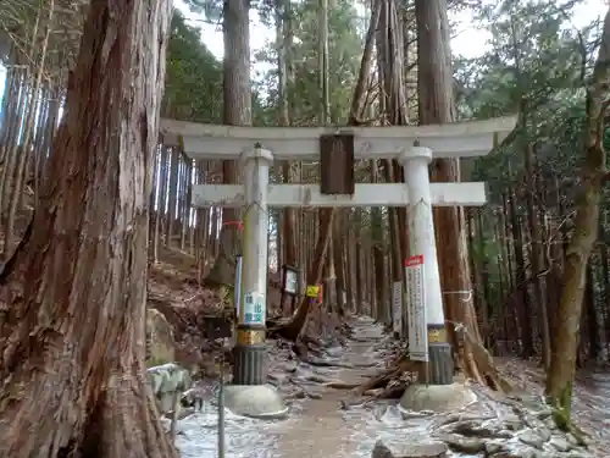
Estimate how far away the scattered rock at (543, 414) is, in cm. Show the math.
Endpoints: (536, 417), (552, 410)
True span: about 16.9 cm
Span in the image = sqrt((552 - 536)^2 + (417 - 410)^2) = 17 px
Focal length: about 520 px
Distance = focal length * true span / span in the image = 520 * 16.9 / 17 = 516.9 cm
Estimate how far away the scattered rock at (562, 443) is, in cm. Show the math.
Endpoints: (552, 436), (568, 450)
True span: about 18.4 cm
Span in the image = sqrt((568 - 552)^2 + (450 - 436)^2) = 21 px
Distance = focal length * true span / span in the image = 520 * 18.4 / 21 = 455.6 cm
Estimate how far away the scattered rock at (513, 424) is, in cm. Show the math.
Endpoints: (503, 423), (524, 423)
True span: about 19.3 cm
Span in the image = 524 - 503 = 21 px
Distance = focal length * true span / span in the image = 520 * 19.3 / 21 = 477.9 cm
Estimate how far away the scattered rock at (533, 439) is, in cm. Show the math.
Endpoints: (520, 434), (544, 443)
True span: about 21.8 cm
Span in the image = sqrt((544 - 520)^2 + (443 - 434)^2) = 26 px
Distance = focal length * true span / span in the image = 520 * 21.8 / 26 = 436.0 cm
